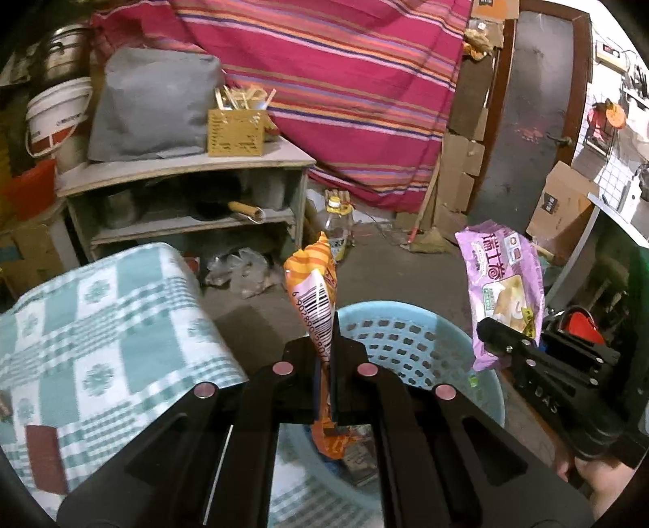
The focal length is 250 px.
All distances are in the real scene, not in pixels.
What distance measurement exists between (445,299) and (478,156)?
91.3cm

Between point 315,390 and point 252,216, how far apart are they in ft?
1.81

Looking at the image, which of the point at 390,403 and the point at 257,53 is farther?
the point at 257,53

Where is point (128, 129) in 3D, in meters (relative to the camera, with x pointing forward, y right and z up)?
(0.484, -0.566, 0.372)

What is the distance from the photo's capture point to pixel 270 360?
2.505ft

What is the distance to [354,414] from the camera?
6.7 cm

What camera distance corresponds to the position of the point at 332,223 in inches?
41.62

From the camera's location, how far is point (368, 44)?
79.1 cm

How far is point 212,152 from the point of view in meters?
0.58

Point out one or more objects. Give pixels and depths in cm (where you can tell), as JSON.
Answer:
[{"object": "checked cloth", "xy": [101, 325]}, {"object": "orange wrapper", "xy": [314, 293], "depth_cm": 9.5}]

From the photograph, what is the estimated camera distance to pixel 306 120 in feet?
2.99

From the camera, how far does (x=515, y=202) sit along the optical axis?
1.12m

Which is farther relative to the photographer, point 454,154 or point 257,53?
point 454,154

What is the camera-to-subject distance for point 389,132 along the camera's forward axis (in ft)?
3.60

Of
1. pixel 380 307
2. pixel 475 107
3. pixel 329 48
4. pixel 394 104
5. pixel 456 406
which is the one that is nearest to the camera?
pixel 456 406

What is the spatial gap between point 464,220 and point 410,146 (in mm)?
619

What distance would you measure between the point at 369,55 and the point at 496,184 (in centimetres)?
101.6

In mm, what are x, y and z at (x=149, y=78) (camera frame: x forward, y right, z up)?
(416, -471, 486)
